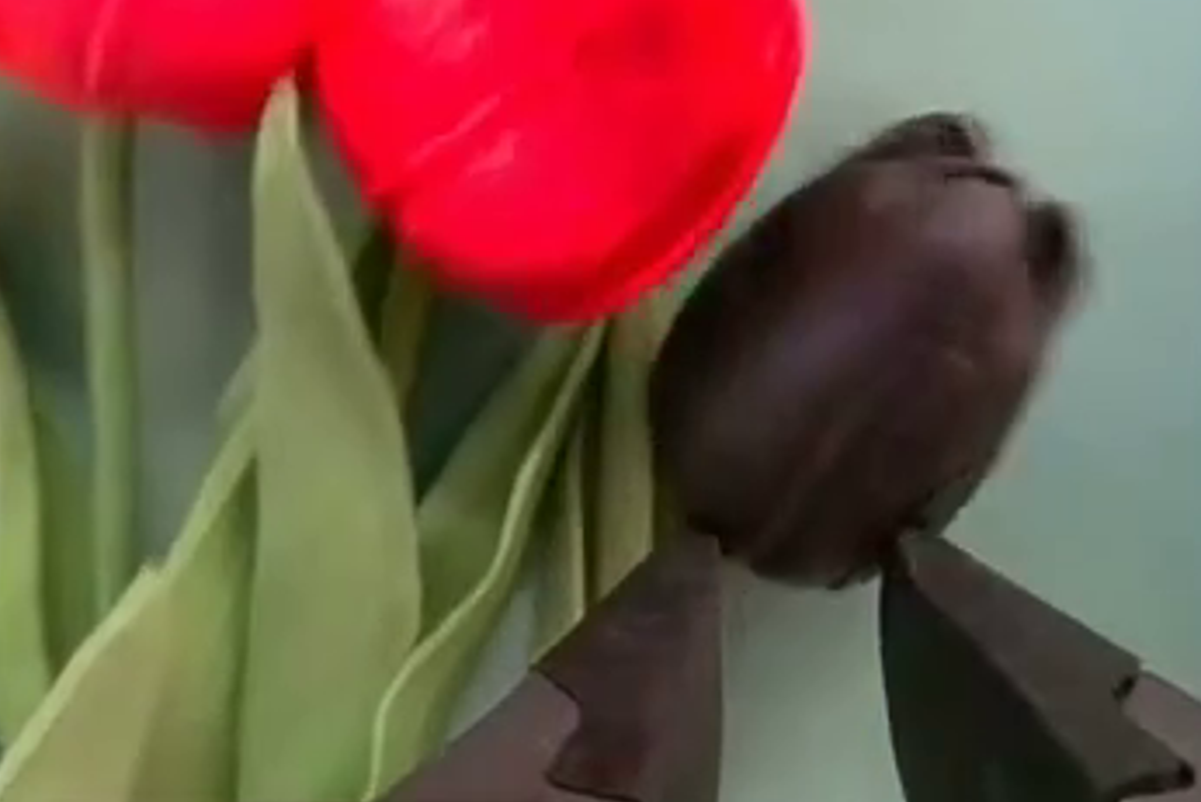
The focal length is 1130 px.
**Question:** Sorting the image centre and the leaf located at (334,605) by x ascending, which comes first, the object or the centre?
**Answer:** The object

**Question:** Suppose another picture is butted against this photo's right edge. Is the leaf nearer that shared border than the opposite edge?
**Answer:** No

